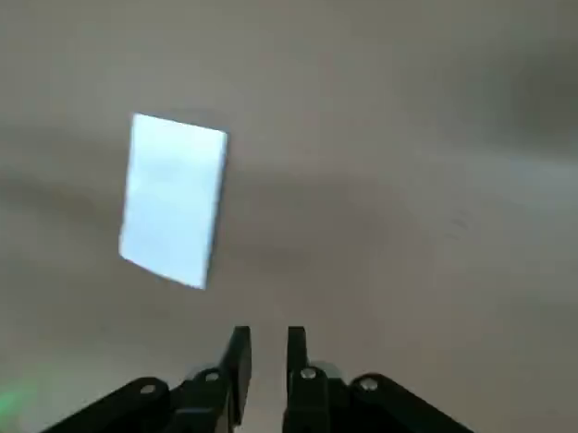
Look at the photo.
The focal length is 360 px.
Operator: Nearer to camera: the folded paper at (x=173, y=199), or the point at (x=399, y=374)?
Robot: point at (x=399, y=374)
